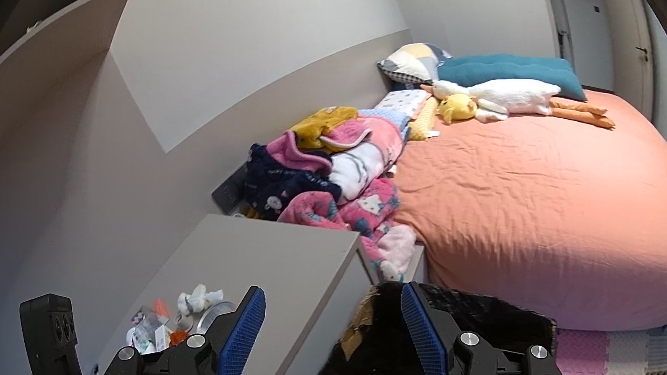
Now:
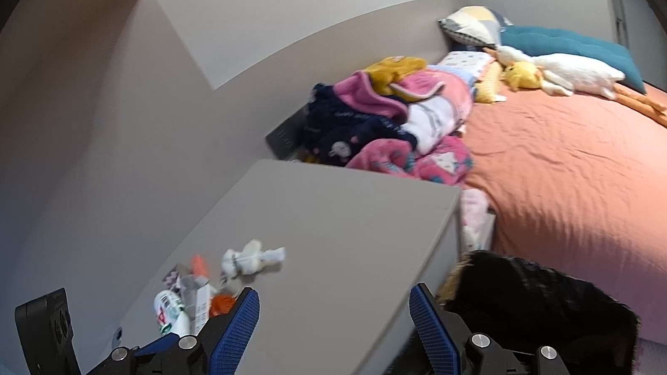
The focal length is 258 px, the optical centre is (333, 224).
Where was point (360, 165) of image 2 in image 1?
[288, 217]
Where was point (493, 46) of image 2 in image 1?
[430, 82]
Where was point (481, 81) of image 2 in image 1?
[414, 120]
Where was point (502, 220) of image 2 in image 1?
[431, 249]
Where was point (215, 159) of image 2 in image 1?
[169, 215]
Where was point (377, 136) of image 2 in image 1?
[302, 189]
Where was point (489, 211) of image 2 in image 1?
[417, 243]
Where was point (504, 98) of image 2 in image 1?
[436, 133]
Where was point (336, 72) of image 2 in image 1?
[277, 127]
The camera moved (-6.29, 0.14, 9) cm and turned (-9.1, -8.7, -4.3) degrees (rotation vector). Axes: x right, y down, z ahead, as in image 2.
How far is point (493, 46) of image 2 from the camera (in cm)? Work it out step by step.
Match in image 1: (430, 82)
Lens distortion: too large to triangulate
Estimated depth ≈ 101.9 cm
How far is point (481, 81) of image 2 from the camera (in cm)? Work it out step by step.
Match in image 1: (414, 120)
Lens distortion: too large to triangulate
Estimated depth ≈ 90.4 cm
